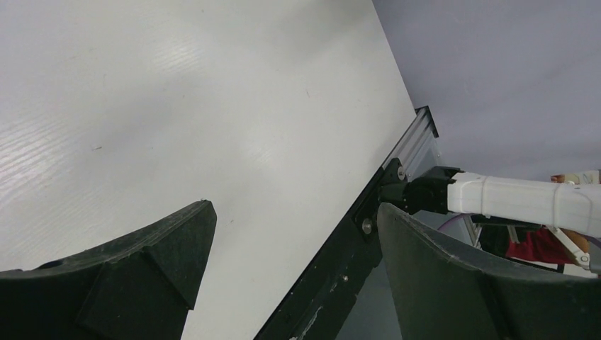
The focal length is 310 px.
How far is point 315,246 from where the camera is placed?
0.497 metres

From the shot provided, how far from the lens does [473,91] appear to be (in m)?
0.707

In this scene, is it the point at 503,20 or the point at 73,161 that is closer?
the point at 73,161

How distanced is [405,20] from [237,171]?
54.3 cm

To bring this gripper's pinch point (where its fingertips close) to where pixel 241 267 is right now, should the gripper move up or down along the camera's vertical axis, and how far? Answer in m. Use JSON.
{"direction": "down", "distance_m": 0.107}

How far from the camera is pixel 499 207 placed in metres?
0.463

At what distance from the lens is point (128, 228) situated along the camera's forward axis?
31.6cm

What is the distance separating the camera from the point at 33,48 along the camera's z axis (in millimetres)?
271

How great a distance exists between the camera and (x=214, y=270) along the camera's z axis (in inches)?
14.87

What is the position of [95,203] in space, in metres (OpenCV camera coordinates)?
(-0.204, 0.029, 0.297)

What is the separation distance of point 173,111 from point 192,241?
0.274m

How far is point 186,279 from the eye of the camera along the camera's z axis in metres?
0.114

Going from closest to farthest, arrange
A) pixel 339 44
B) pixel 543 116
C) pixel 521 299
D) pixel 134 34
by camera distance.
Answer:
1. pixel 521 299
2. pixel 134 34
3. pixel 339 44
4. pixel 543 116

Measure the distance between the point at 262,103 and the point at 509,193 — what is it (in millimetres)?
387

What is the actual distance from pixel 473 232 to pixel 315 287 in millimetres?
731

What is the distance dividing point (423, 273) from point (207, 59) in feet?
1.233

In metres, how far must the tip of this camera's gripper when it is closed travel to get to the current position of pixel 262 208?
0.288

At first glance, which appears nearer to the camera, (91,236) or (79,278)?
(79,278)

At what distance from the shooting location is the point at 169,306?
101 millimetres

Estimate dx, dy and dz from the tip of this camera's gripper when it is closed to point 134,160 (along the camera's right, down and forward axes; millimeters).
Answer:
(-175, -30, 173)

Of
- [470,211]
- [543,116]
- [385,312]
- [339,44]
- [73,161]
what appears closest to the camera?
[73,161]

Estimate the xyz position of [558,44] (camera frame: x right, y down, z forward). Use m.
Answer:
(0.483, -0.246, 0.578)

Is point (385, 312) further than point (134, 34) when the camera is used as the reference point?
Yes

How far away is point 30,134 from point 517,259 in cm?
198.7

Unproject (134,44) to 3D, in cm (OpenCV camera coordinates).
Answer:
(-18.3, -13.9, 32.8)

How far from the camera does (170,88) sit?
0.352 meters

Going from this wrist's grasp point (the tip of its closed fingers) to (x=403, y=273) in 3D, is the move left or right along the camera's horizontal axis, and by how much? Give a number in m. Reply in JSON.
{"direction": "right", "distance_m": 0.039}
